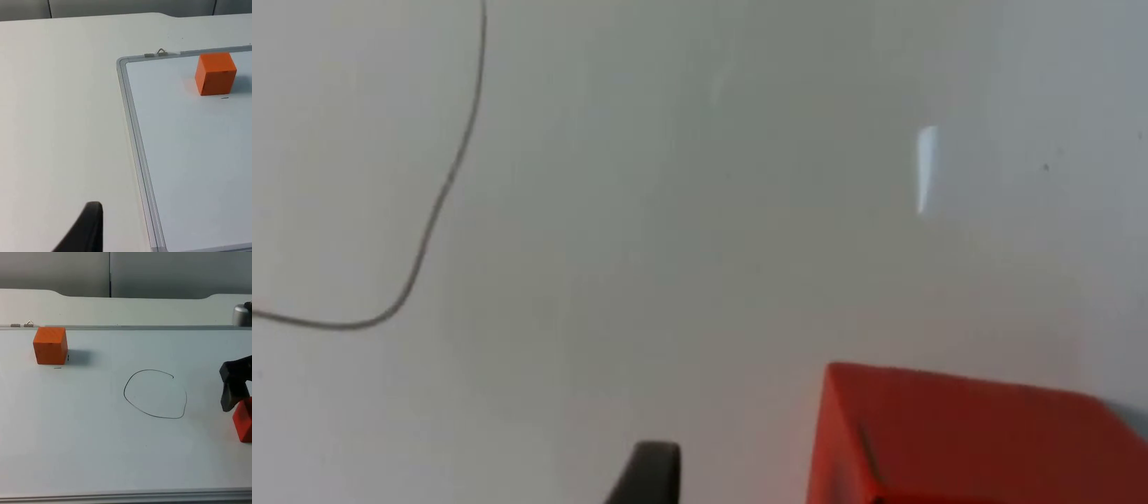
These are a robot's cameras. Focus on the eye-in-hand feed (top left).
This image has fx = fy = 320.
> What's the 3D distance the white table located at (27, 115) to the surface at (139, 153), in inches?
7.9 in
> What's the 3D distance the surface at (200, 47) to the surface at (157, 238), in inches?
16.5 in
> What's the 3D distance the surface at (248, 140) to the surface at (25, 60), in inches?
17.1 in
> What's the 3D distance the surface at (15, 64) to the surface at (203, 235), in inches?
18.1 in
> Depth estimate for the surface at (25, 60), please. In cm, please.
63.3 cm
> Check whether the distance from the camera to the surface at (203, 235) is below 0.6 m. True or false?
true
